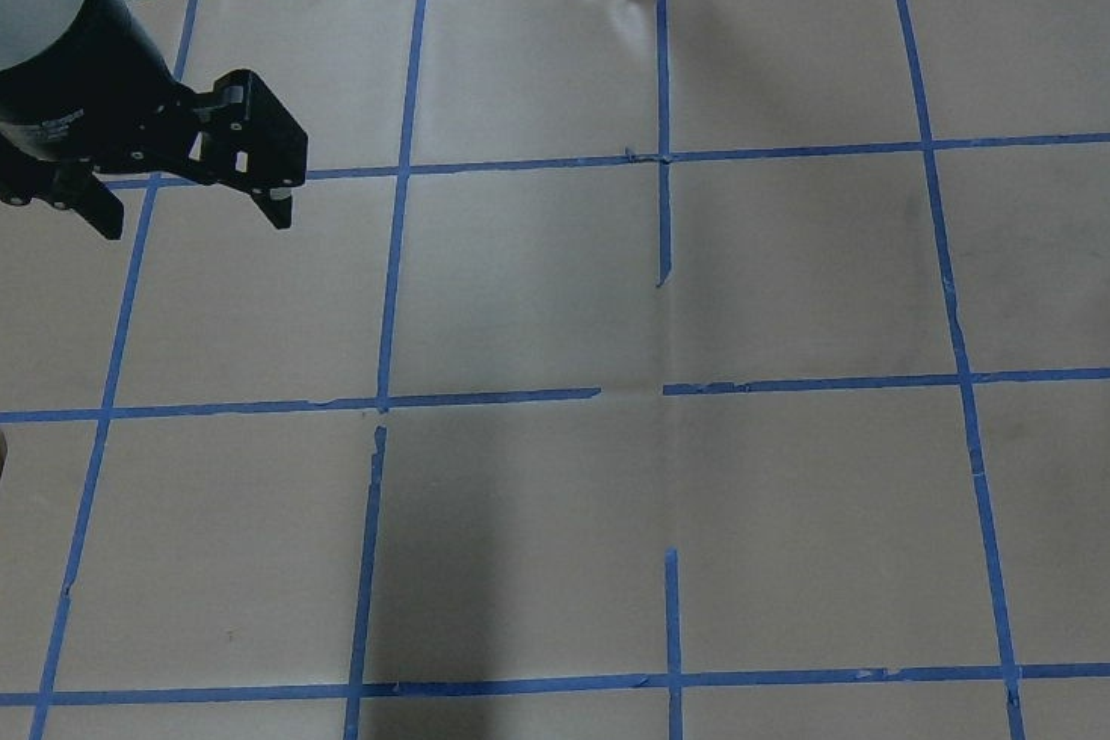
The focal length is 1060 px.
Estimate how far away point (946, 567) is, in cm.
81.0
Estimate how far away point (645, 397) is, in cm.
88.2
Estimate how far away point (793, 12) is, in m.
1.043
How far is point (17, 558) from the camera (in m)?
0.860
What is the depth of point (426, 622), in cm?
81.1
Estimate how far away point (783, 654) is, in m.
0.791
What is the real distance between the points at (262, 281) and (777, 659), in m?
0.560
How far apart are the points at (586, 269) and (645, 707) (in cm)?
38.4
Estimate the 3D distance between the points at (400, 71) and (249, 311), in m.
0.289
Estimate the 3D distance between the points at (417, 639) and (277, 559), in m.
0.135
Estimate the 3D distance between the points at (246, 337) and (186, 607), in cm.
24.3
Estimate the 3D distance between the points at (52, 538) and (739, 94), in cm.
71.8
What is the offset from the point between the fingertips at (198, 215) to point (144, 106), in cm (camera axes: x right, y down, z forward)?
2.8, -2.4, -12.0
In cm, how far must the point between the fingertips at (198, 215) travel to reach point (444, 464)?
34.7
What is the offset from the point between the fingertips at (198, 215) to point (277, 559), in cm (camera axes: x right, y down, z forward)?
-5.4, 22.4, 27.5
